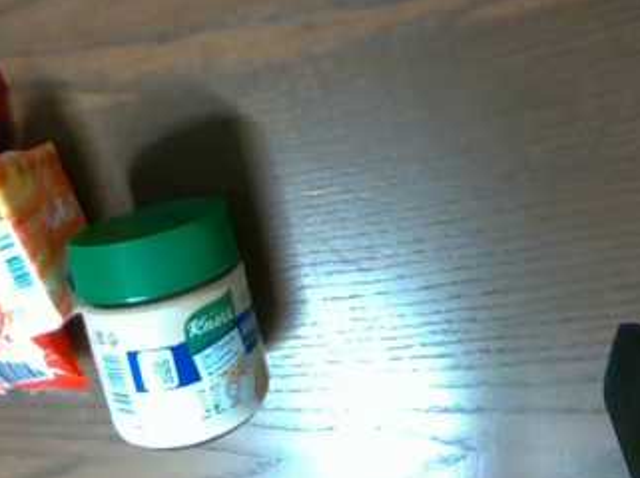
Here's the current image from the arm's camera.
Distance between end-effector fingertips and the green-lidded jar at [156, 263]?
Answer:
14.2 centimeters
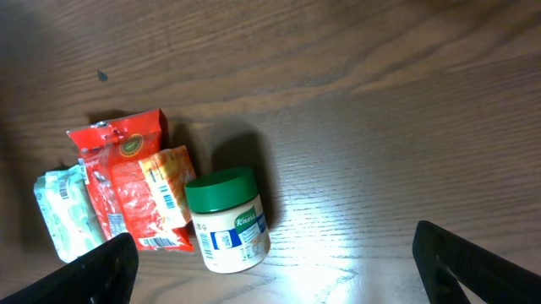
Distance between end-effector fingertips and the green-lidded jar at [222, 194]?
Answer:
14.2 centimeters
